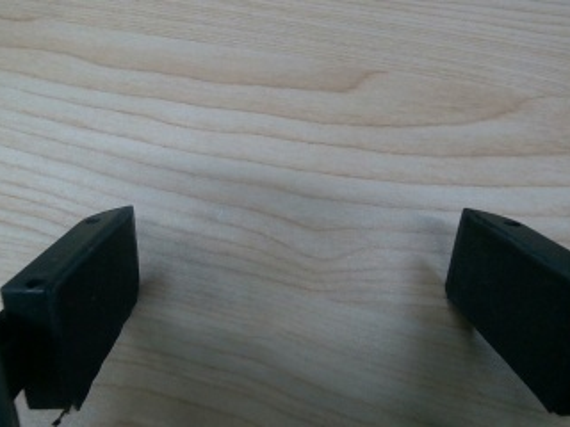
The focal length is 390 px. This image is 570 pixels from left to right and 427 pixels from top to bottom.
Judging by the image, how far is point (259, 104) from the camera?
13.0 cm

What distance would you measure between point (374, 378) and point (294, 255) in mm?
36

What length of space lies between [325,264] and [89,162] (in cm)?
7.8

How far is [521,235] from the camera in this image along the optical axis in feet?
0.257

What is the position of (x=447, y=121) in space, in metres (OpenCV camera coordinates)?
(0.053, -0.030, 0.132)

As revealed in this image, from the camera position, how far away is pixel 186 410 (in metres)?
0.087

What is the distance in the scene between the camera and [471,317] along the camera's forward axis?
0.303ft

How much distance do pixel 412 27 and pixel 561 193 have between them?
0.263 ft

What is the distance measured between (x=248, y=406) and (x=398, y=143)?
3.50 inches

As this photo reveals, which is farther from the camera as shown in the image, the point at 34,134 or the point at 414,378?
the point at 34,134

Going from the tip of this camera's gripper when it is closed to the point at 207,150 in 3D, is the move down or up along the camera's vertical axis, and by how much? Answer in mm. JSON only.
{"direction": "up", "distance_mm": 28}

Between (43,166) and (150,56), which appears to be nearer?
(43,166)

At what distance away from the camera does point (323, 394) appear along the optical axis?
91 millimetres

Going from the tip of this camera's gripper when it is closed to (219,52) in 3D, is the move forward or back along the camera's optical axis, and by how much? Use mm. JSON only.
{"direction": "forward", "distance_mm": 28}

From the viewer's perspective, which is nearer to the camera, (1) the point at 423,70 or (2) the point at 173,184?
(2) the point at 173,184

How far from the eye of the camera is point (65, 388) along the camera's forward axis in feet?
0.197

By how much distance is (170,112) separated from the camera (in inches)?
4.97

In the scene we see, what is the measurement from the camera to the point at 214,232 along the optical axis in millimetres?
108

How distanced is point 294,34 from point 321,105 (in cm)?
3.7

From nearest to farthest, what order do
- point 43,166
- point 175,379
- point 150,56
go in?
1. point 175,379
2. point 43,166
3. point 150,56

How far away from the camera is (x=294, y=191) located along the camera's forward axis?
0.379 feet

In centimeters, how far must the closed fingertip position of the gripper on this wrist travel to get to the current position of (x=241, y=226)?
1.3

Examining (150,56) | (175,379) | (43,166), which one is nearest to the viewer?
(175,379)

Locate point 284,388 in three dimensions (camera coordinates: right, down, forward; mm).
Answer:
(0, 41, 91)

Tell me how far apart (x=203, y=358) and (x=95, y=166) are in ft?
0.220

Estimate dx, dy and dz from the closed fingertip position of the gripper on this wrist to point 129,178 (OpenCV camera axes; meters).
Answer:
(-0.047, -0.019, 0.001)

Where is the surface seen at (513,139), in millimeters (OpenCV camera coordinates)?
(73, -24, 130)
